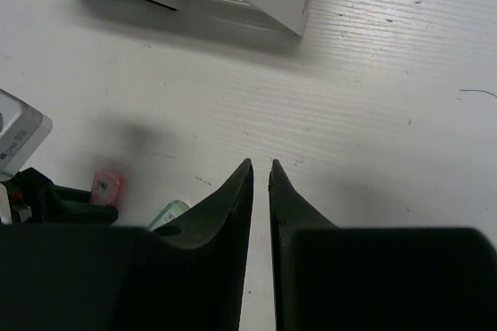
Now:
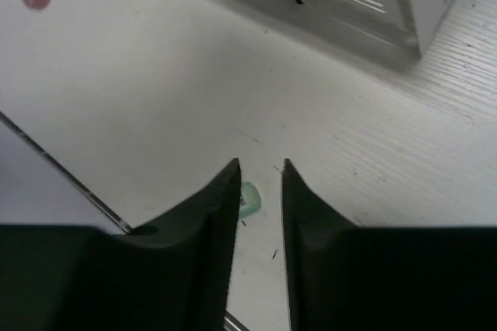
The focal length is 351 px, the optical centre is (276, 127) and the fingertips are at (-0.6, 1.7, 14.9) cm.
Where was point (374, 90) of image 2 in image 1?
[268, 78]
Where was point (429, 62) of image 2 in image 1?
[310, 38]
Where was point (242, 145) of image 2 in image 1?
[160, 165]
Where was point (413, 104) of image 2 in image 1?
[307, 83]
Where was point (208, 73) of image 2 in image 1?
[104, 103]
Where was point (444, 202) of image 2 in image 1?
[359, 166]
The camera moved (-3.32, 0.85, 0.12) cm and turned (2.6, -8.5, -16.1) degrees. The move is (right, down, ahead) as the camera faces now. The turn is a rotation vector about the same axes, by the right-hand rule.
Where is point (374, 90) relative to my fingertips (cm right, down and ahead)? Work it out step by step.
Same point in image 1: (268, 78)
Lens distortion: small
With the camera's turn undone = (268, 78) rotated by (-2.6, 8.5, 16.1) degrees = (331, 101)
Disparity in x = 331 - 374 = -43 px
Pixels from centre = 331 - 276 = 55 px
Depth = (focal length * move right - pixels from centre * move ahead) / disparity = (351 * (-3.32) - 55 * 0.12) / (-43) = (-1165.32 - 6.6) / (-43) = -1171.92 / (-43) = 27.3 cm
Right of the camera = (x - centre x) * depth / focal length = (374 - 276) * 27.3 / 351 = 7.6 cm
Down from the camera = (y - centre y) * depth / focal length = (90 - 127) * 27.3 / 351 = -2.9 cm
Offset = (right, down, depth) - fingertips = (7.6, -2.9, 27.3) - (-0.6, 1.7, 14.9) = (8.2, -4.6, 12.4) cm
Between the fingers? no
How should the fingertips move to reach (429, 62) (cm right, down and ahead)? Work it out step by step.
Same point in image 1: (310, 38)
Lens distortion: small
With the camera's turn undone = (310, 38) rotated by (-2.6, 8.5, 16.1) degrees = (384, 73)
Disparity in x = 384 - 429 = -45 px
Pixels from centre = 384 - 276 = 108 px
Depth = (focal length * move right - pixels from centre * move ahead) / disparity = (351 * (-3.32) - 108 * 0.12) / (-45) = (-1165.32 - 12.96) / (-45) = -1178.28 / (-45) = 26.2 cm
Right of the camera: about 11.6 cm
Down from the camera: about -4.9 cm
Offset = (right, down, depth) - fingertips = (11.6, -4.9, 26.2) - (-0.6, 1.7, 14.9) = (12.2, -6.6, 11.3) cm
Between the fingers? no
